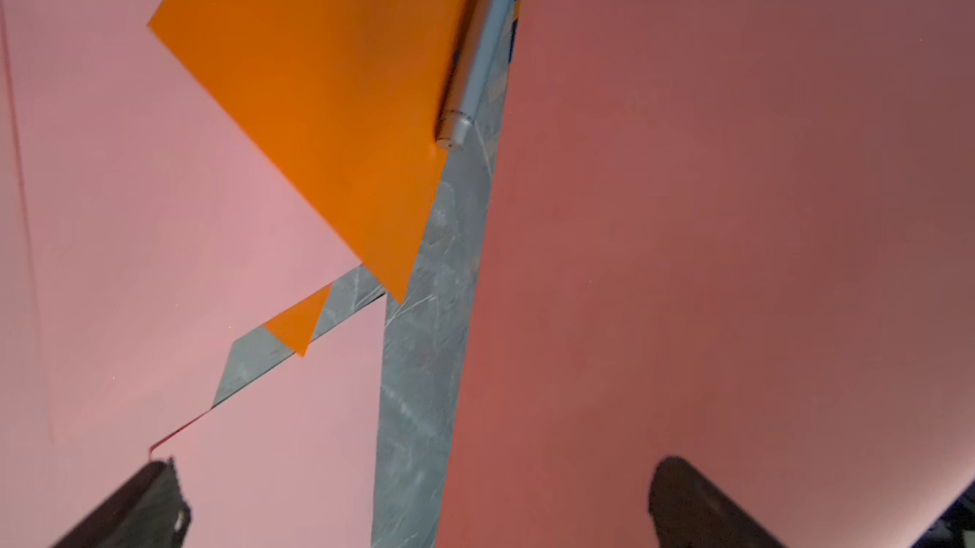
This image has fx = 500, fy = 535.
| Image vertical correction to aim the fingers at the orange paper at pixel <310, 13> | up |
| the orange paper at pixel <310, 13> left/right from fingers | left: 5.8 centimeters |
| forward distance from fingertips along the gripper's pointing direction to the orange paper at pixel <310, 13> | 21.7 centimeters |
| jaw tip to the pink paper at pixel <275, 457> distance | 22.4 centimeters |
